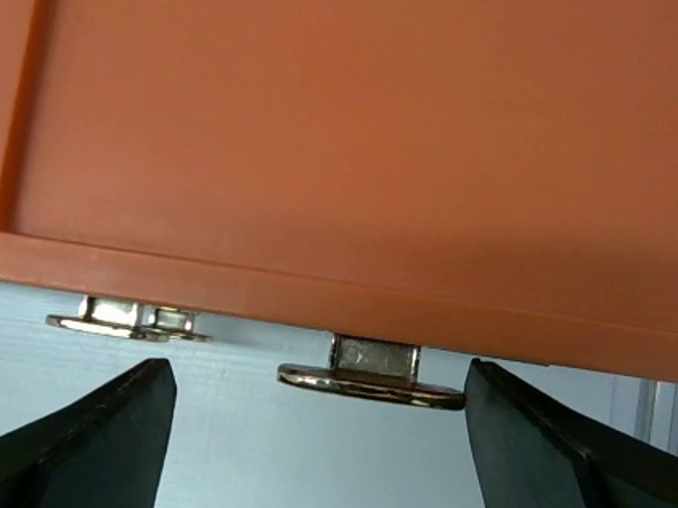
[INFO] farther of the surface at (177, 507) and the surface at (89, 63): The surface at (177, 507).
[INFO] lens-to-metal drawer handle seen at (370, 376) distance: 132 mm.
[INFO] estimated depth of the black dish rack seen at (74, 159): Can't see any black dish rack.
